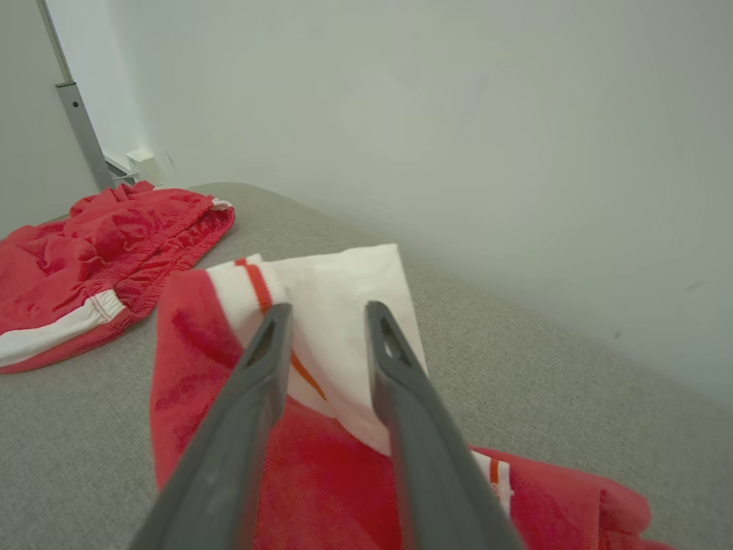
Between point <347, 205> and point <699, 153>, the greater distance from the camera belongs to point <347, 205>.
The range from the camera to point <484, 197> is 18.5 in.
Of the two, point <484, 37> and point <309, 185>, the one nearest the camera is point <484, 37>.
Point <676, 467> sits 7.5 in from the camera.
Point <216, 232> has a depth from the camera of 14.1 in.
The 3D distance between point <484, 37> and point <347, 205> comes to 11.5 in.
